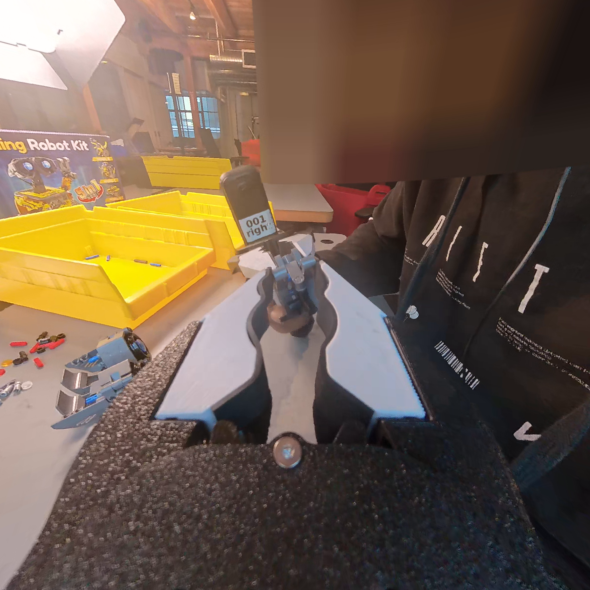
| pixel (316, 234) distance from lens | 731 mm |
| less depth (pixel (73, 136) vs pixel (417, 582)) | pixel (417, 582) |
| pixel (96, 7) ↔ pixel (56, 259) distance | 492 mm |
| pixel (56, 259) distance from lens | 280 mm |
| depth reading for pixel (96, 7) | 432 mm |
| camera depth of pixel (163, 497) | 45 mm |
